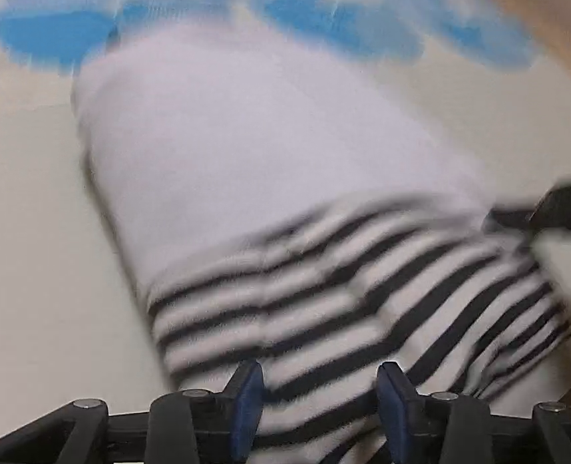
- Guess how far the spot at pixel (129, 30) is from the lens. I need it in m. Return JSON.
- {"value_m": 0.442}
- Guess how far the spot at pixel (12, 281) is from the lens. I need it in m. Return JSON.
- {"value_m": 0.232}
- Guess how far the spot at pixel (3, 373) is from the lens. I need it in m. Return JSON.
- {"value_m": 0.200}
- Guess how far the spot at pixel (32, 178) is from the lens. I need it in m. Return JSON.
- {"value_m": 0.284}
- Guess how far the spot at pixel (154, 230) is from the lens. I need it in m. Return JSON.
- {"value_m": 0.225}
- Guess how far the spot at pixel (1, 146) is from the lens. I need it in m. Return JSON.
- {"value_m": 0.295}
